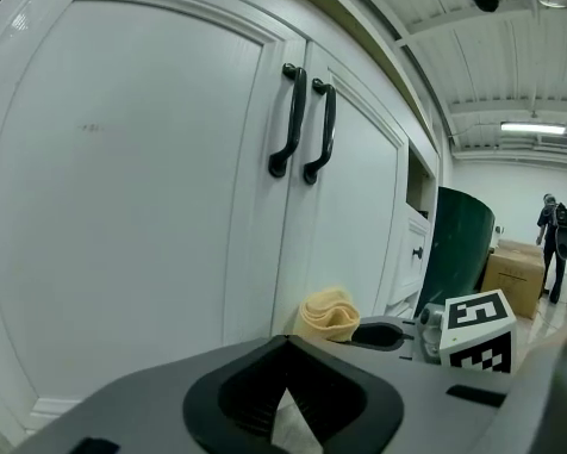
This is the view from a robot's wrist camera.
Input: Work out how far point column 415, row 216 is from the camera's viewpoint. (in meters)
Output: 0.386 m or so.
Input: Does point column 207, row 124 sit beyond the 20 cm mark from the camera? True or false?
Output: false
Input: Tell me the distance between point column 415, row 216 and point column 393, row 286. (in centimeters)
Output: About 18.4 cm, straight-line.
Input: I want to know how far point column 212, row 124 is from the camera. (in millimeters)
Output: It's about 124 mm away.
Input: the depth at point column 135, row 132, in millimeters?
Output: Roughly 94 mm.
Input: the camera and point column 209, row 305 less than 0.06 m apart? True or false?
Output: false
